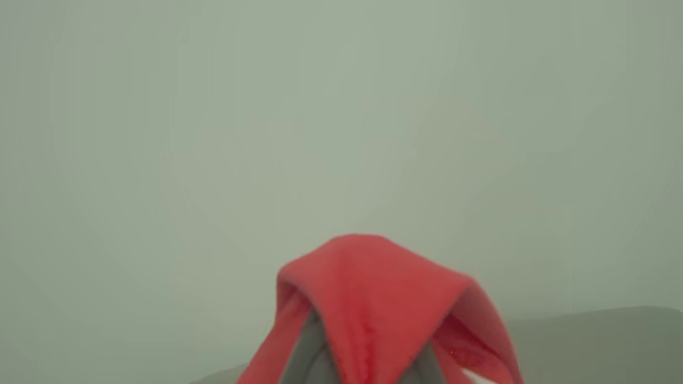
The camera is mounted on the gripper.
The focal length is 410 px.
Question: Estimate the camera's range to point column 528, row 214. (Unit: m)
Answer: Approximately 0.940m.

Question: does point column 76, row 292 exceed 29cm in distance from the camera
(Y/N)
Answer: Y.

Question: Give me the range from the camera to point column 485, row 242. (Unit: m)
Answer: Approximately 0.911m.

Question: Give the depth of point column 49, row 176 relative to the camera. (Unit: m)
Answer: Approximately 0.626m.

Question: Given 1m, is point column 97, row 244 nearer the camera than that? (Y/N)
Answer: Y.

